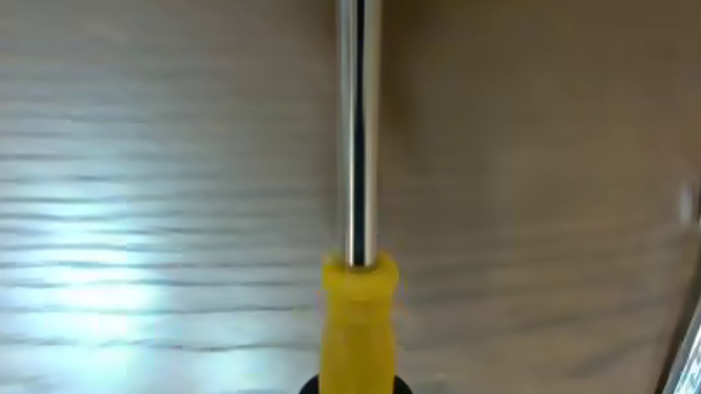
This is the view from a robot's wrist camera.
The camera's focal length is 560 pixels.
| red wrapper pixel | not in view |
